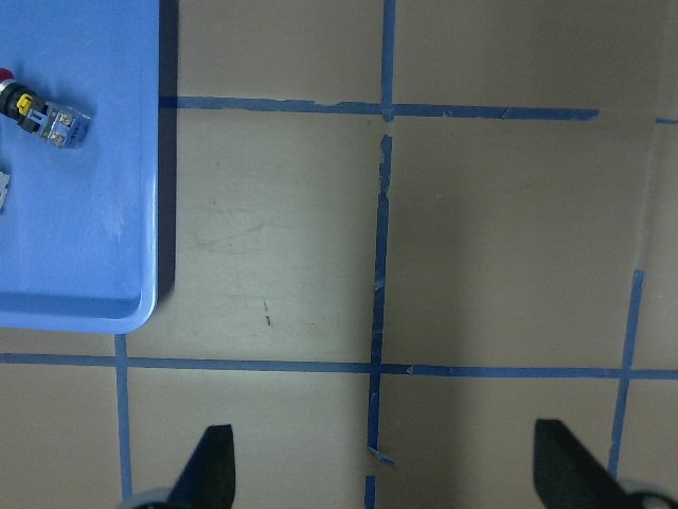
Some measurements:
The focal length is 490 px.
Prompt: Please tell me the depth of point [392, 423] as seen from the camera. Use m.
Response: Roughly 0.479 m.

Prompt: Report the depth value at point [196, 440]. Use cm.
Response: Roughly 48.1 cm.

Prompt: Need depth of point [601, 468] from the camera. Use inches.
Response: Roughly 4.5 in.

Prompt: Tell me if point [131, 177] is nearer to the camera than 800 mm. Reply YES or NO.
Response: YES.

